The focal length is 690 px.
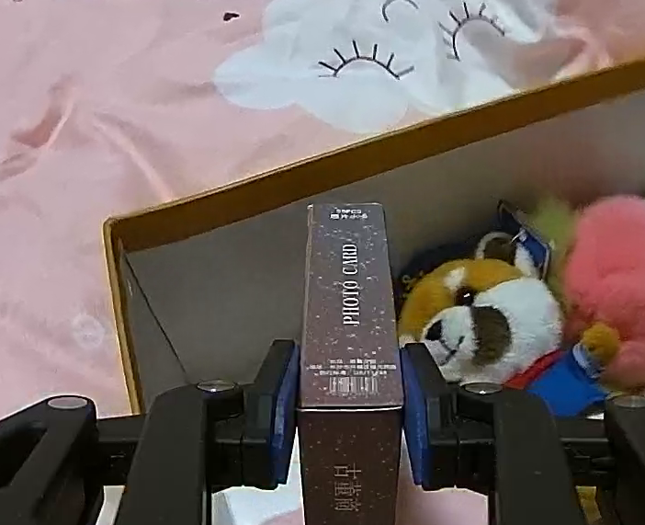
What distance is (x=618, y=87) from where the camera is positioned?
251 mm

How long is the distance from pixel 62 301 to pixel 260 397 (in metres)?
0.20

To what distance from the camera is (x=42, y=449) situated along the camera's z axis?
84 millimetres

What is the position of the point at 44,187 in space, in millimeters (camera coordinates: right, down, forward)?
(-151, -38, 350)

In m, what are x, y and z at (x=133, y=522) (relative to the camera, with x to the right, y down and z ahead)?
(-0.021, 0.029, 0.071)

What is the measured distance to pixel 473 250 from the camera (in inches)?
11.03

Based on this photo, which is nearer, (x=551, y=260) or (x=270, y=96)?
(x=551, y=260)

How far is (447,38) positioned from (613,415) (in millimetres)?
374

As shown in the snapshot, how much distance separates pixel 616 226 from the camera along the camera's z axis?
25.9 centimetres

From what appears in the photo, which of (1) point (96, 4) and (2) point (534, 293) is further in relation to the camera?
(1) point (96, 4)

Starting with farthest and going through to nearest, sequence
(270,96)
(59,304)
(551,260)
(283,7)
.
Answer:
(283,7) > (270,96) > (59,304) > (551,260)

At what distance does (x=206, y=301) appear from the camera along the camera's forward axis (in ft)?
0.85

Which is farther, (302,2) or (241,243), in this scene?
(302,2)

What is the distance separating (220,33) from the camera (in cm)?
41.6

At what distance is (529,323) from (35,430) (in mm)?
183

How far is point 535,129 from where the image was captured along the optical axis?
0.25 meters

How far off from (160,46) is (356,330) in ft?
1.13

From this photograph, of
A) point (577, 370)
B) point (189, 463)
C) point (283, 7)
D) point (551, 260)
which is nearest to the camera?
point (189, 463)

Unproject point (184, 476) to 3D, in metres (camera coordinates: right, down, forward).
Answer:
(-0.017, 0.027, 0.081)

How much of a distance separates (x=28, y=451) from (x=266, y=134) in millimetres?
295

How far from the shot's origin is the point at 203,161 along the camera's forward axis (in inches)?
14.36

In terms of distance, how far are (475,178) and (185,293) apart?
0.388 ft

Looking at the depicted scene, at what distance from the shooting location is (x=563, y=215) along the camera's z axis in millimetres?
263
